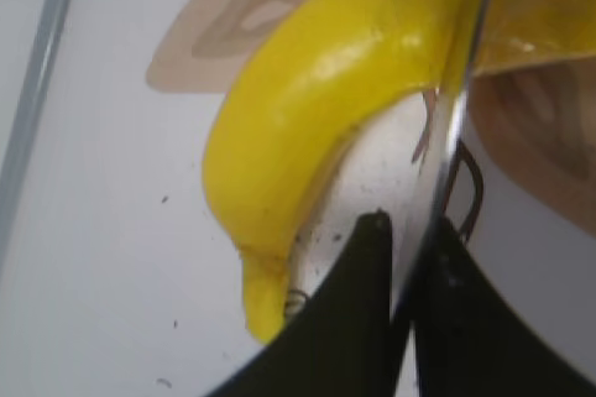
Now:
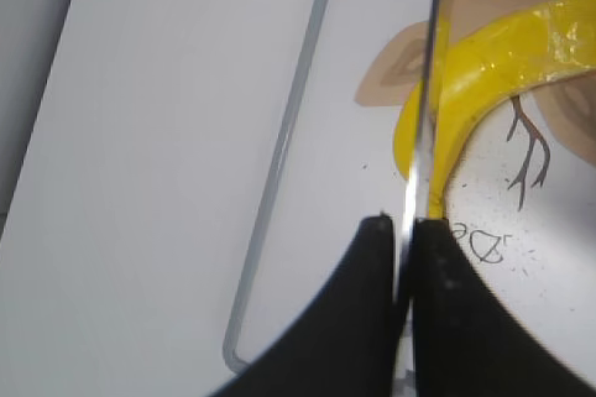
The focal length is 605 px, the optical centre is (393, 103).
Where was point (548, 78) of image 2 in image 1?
[497, 65]
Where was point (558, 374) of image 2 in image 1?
on the gripper
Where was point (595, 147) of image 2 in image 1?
[559, 179]
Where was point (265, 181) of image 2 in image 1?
out of view
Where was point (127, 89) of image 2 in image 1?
out of view
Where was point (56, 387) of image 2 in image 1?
out of view
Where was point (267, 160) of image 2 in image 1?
out of view
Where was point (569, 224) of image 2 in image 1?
hidden
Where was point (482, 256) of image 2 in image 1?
hidden
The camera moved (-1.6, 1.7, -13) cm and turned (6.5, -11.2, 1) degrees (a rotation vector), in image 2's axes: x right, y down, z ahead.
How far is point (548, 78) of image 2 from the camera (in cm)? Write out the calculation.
Match in image 1: (497, 65)
Lens distortion: small
Without the rotation = (497, 65) rotated by (-6.5, 11.2, -1) degrees = (625, 131)
Shift in x = 625 - 548 = 77 px
Pixels from centre = 625 - 393 = 232 px
Depth = (focal length × move right - pixels from centre × move ahead) / shift = (605 × (-1.6) - 232 × (-13)) / 77 = (-968 - (-3016)) / 77 = 2048 / 77 = 26.6 cm
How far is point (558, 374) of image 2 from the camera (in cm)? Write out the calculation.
Match in image 1: it moves with the camera, so can't triangulate
Depth by eye ≈ 7.0 cm
